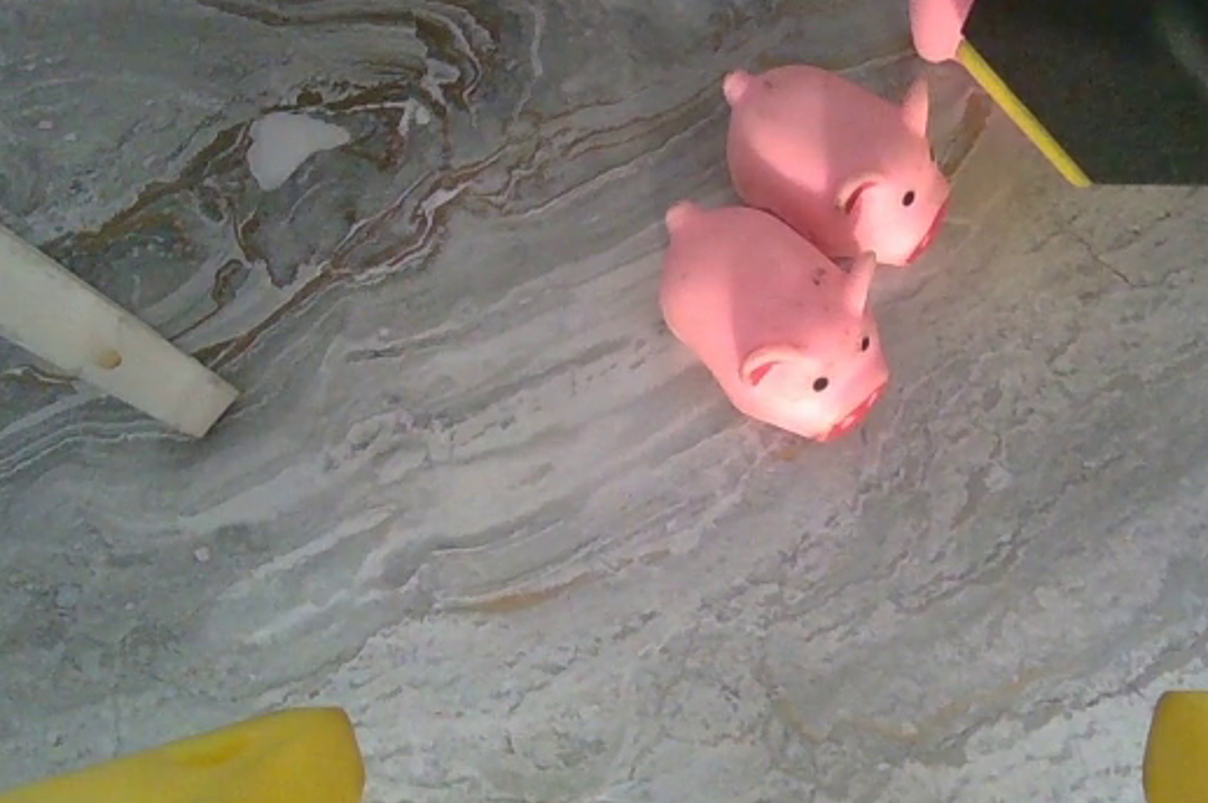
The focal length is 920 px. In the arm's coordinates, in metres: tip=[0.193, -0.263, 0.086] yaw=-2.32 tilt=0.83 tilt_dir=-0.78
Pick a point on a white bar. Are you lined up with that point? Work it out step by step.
White bar: pixel (33, 299)
Where the gripper would land if lowered vertically: (732, 758)
Error right in the picture ~ -0.100 m
Error up in the picture ~ 0.059 m
Picture right, in the arm's axes = (cos(yaw), sin(yaw)) = (cos(-2.32), sin(-2.32)) = (-0.681, -0.732)
Picture up, in the arm's axes = (-sin(yaw), cos(yaw)) = (0.732, -0.681)
Move = error right * picture right + error up * picture up = -0.100 * (-0.681, -0.732) + 0.059 * (0.732, -0.681) = (0.111, 0.033) m
Goal = tip + move = (0.193, -0.263) + (0.111, 0.033) = (0.304, -0.230) m
Length of the move = sqrt(0.111**2 + 0.033**2) = 0.116 m
Lined up (within 0.02 m)? 0.116 >= 0.02, so no
